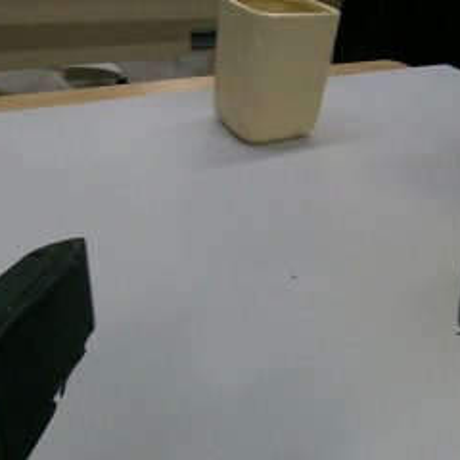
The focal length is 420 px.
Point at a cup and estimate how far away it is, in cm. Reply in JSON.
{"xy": [276, 33], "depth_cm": 31.0}
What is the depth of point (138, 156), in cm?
34.6
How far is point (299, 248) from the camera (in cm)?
26.9
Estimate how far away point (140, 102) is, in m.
0.43
